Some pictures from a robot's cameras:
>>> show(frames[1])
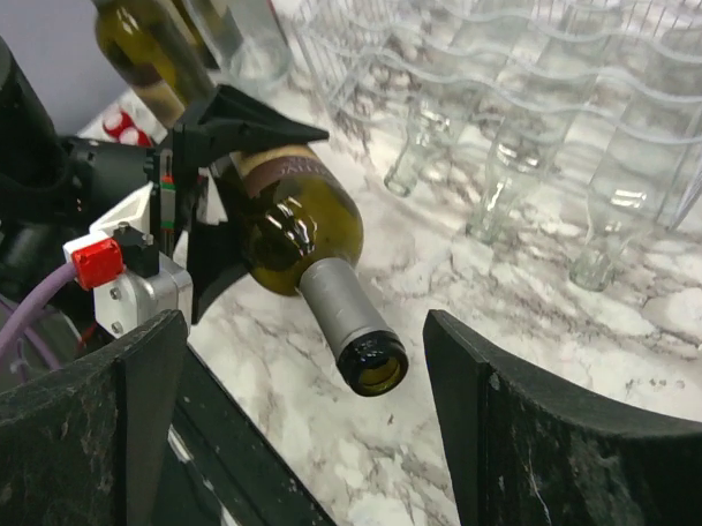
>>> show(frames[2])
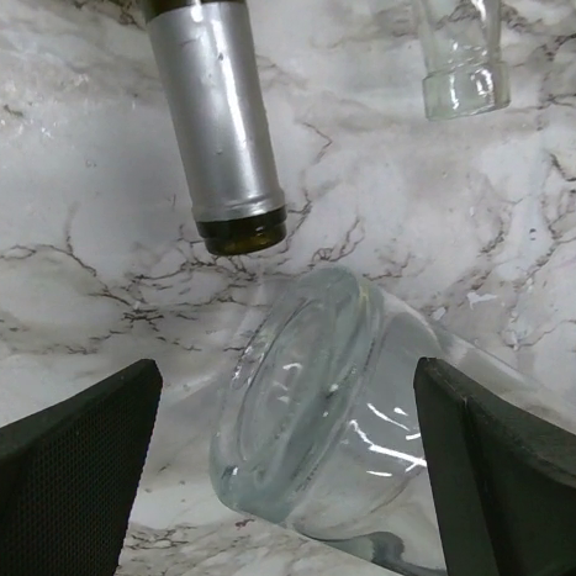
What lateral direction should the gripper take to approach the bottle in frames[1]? left
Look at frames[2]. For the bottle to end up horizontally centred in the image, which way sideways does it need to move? right
